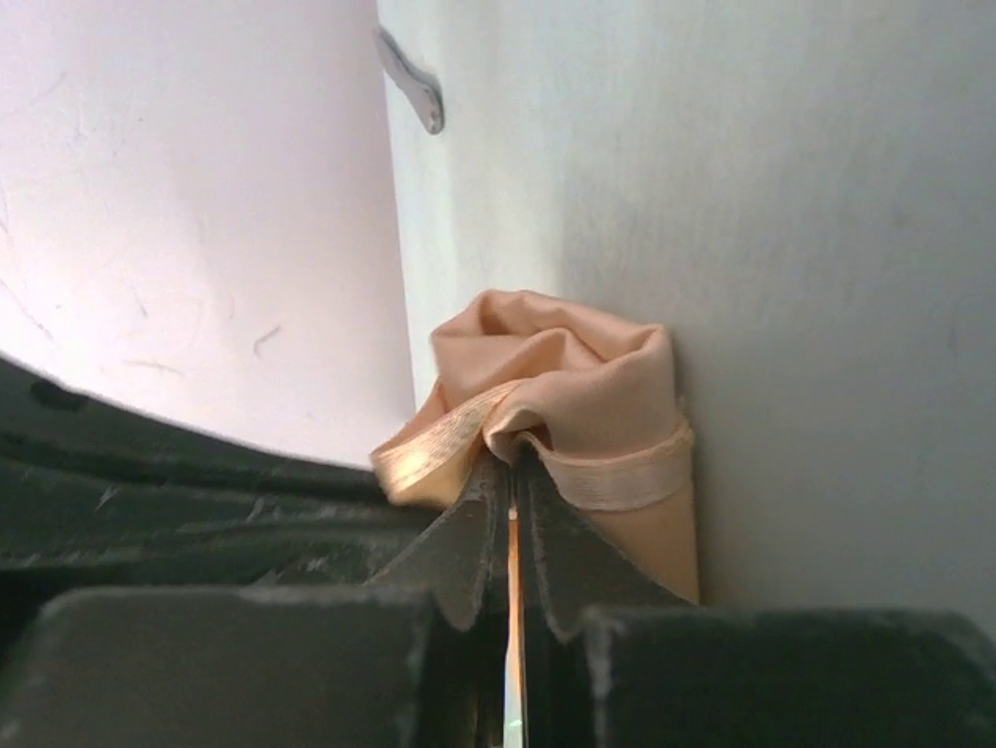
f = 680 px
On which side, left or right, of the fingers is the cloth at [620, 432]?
right
